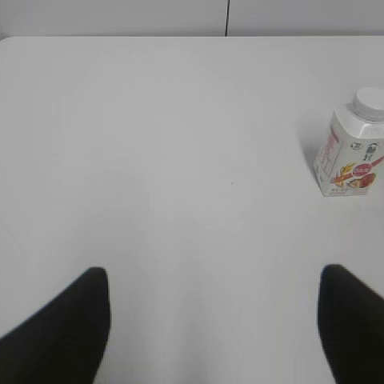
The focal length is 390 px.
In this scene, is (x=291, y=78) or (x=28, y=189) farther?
(x=291, y=78)

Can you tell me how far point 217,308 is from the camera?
0.36 metres

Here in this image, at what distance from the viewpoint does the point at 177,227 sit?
1.387 feet

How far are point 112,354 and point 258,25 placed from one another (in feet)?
1.91

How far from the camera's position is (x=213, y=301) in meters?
0.37

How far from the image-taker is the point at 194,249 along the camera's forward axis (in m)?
0.41

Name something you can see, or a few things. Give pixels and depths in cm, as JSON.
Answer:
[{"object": "bottle", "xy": [353, 155], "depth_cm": 40.3}]

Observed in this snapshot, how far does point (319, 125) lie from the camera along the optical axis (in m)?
0.54

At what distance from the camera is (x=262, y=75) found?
0.61 metres

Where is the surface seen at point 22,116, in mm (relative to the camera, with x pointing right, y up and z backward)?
(-228, 102, -540)

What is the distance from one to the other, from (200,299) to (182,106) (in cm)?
29.1

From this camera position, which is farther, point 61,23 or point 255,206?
point 61,23

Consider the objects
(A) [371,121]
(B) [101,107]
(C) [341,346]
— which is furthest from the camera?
(B) [101,107]

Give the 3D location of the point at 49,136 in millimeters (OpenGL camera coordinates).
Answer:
(-184, 72, -515)

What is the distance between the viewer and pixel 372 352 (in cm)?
8.7

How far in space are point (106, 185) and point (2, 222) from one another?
11.2 centimetres

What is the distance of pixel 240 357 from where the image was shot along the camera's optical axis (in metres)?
0.34

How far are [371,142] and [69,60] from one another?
476mm
